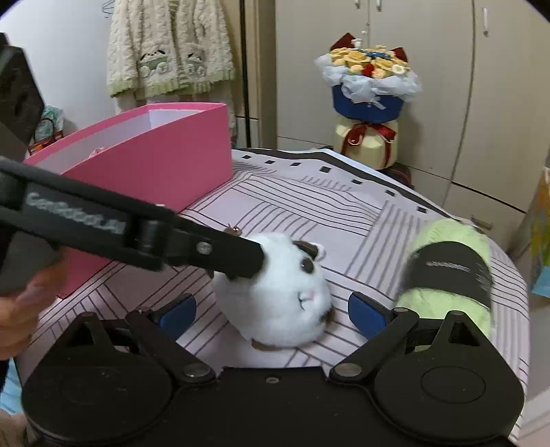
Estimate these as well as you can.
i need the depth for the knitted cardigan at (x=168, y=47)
around 29.1 inches
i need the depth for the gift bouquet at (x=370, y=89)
around 19.3 inches
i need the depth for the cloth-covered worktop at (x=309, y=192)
around 12.8 inches
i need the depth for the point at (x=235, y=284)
around 5.6 inches
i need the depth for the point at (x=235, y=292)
around 5.6 inches
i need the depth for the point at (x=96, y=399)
around 1.5 inches
